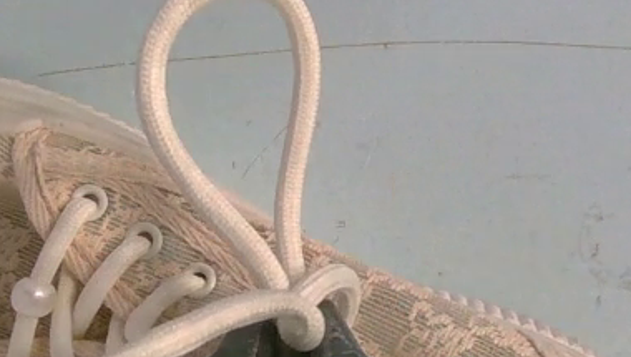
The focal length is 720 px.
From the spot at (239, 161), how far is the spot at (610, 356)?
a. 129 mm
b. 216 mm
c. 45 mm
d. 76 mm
a
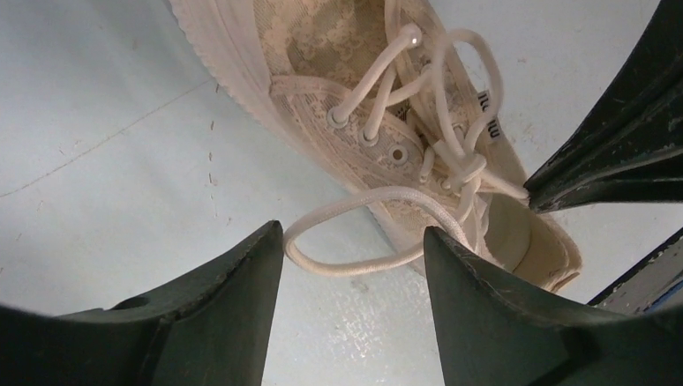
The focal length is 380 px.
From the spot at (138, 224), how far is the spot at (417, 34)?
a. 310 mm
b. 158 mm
b
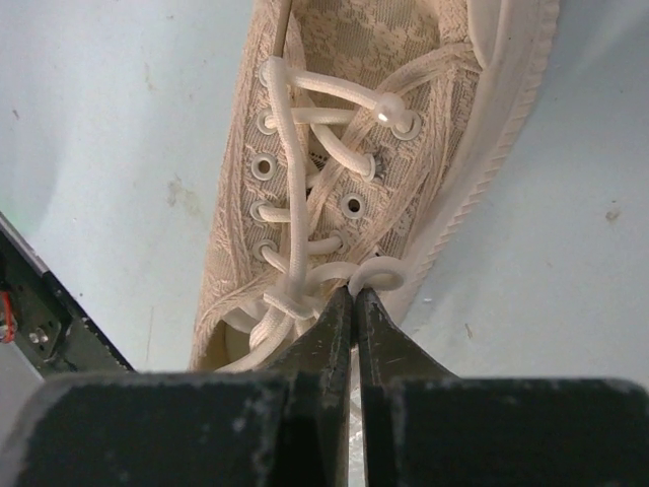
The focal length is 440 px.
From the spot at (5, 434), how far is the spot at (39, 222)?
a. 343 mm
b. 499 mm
a
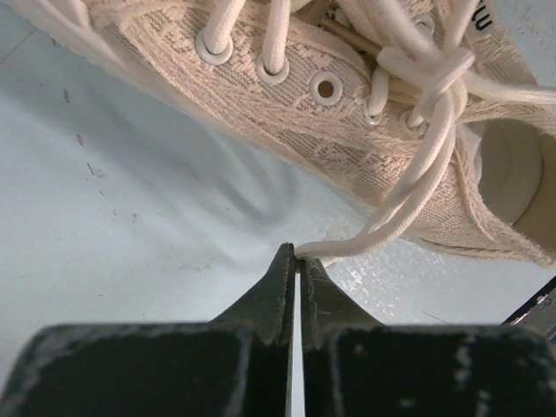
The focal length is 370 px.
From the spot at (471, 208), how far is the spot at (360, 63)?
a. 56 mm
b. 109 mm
a
